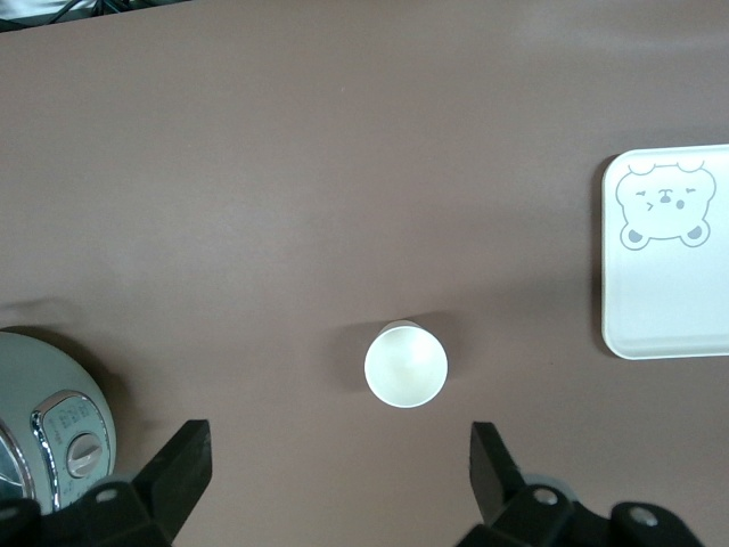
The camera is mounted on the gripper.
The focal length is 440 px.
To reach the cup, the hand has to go right.
